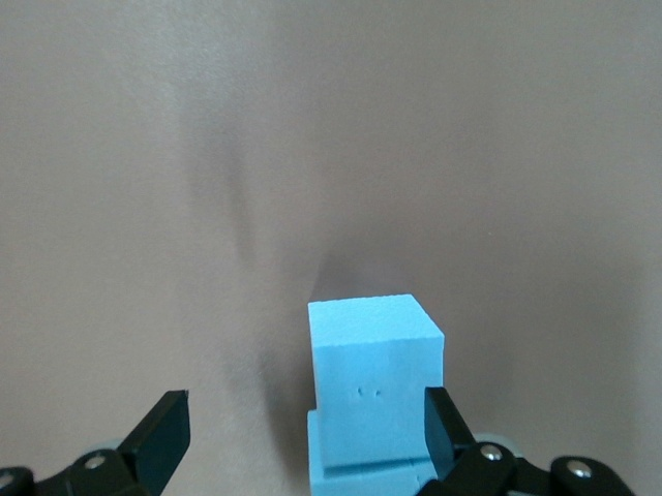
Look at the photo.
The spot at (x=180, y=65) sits 8 in from the camera.
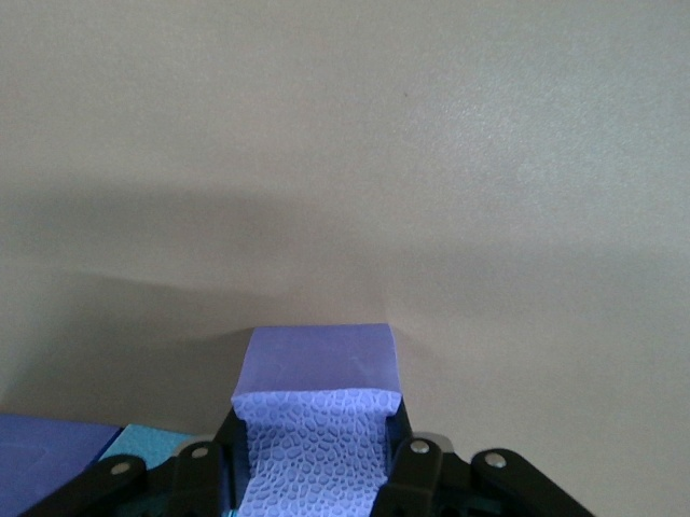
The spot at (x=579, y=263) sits 7 in from the camera.
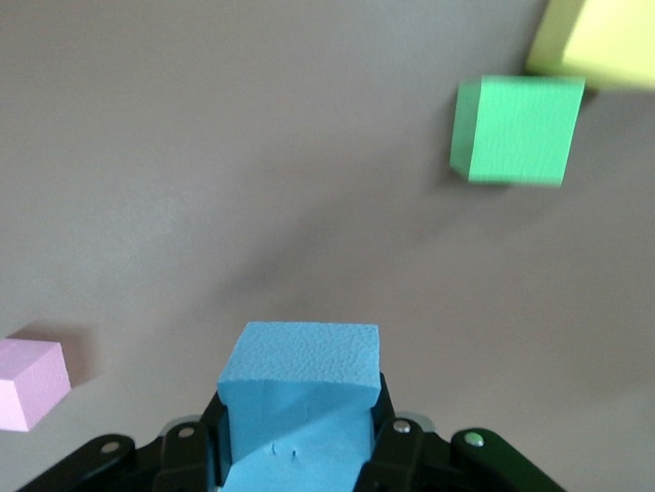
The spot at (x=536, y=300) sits 14 in from the camera.
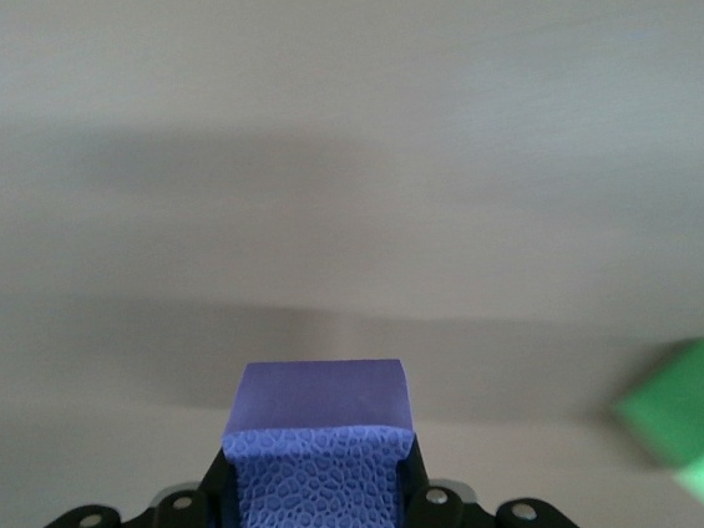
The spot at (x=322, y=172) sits 10 in from the camera.
